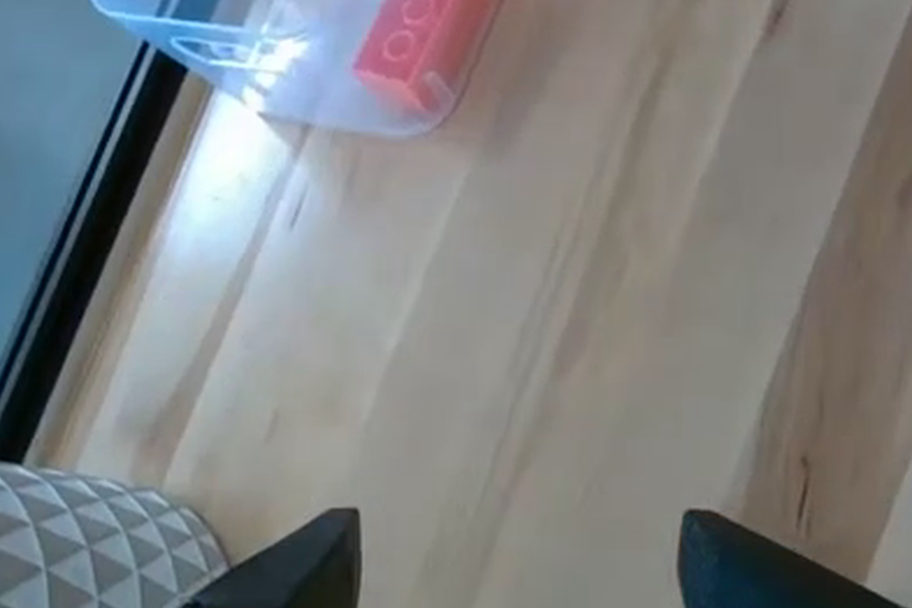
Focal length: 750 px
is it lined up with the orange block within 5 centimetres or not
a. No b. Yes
a
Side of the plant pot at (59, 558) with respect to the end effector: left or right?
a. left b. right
a
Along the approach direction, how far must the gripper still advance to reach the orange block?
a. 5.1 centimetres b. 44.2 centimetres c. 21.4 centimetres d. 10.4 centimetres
c
